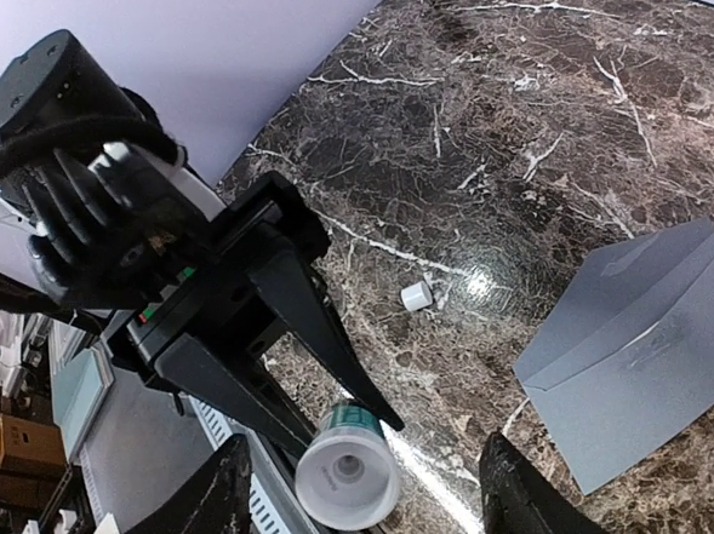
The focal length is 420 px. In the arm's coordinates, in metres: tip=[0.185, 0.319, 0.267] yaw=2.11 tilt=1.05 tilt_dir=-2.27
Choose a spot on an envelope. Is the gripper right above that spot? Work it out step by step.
Envelope: pixel (651, 333)
Where the gripper would land: (366, 455)
Error right in the picture ≈ 0.116 m
Error up in the picture ≈ 0.071 m
Picture right, in the arm's axes = (cos(yaw), sin(yaw)) = (cos(2.11), sin(2.11)) = (-0.513, 0.858)
Picture up, in the arm's axes = (-sin(yaw), cos(yaw)) = (-0.858, -0.513)
Move = error right × picture right + error up × picture up = 0.116 × (-0.513, 0.858) + 0.071 × (-0.858, -0.513) = (-0.120, 0.063) m
Target = tip + move = (0.185, 0.319) + (-0.120, 0.063) = (0.065, 0.382) m
Distance to move = √((-0.120)² + 0.063²) = 0.136 m
Lined up (within 0.02 m)? 0.136 ≥ 0.02, so no
